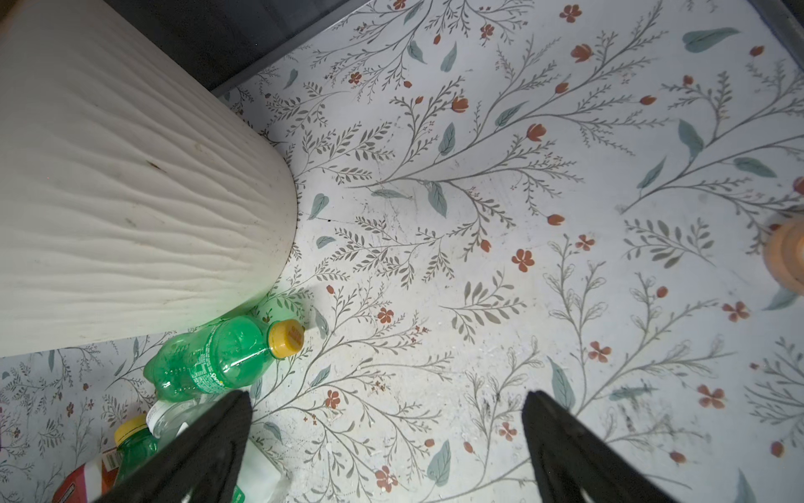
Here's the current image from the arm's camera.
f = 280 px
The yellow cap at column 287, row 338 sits 17.7 centimetres from the gripper's fingertips.
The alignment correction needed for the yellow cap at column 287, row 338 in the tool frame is 8.6 centimetres left and 9.1 centimetres down.
